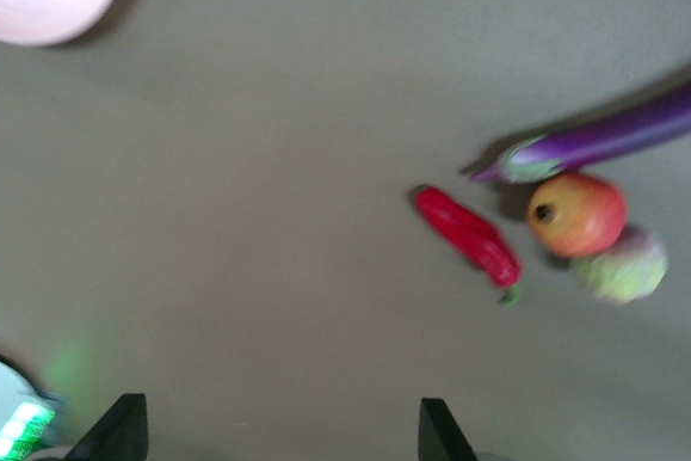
Query: What direction, left or right, puts the gripper in line with the pink plate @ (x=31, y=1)?
[A] right
[B] left
Result: B
Query: Measure the gap from the fingertips to the shiny red chili pepper.
[A] 0.530 meters
[B] 0.325 meters
Result: B
Query: What is the projected distance from the fingertips to the pink plate along the approach direction?
[A] 0.132 meters
[B] 0.234 meters
Result: B
Query: Give the two-axis move, ignoring depth, that centers the gripper on the purple eggplant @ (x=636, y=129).
[A] left: 0.282 meters; up: 0.142 meters
[B] right: 0.282 meters; up: 0.142 meters
[C] right: 0.282 meters; down: 0.142 meters
[D] left: 0.282 meters; down: 0.142 meters
Result: B
Query: How far in the gripper's pointing direction does the purple eggplant lie beyond the fingertips?
[A] 0.235 meters
[B] 0.539 meters
[C] 0.356 meters
Result: A
